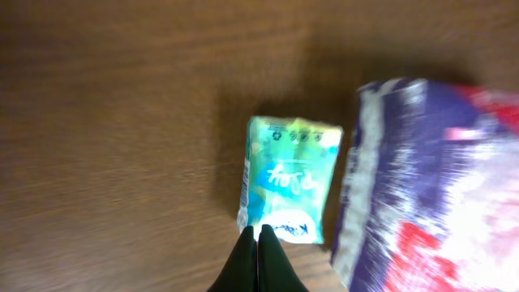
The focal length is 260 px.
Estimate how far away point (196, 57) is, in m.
0.160
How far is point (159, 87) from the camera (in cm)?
16.0
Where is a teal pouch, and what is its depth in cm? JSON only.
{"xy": [293, 144], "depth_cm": 14.5}
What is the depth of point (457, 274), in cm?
14.8
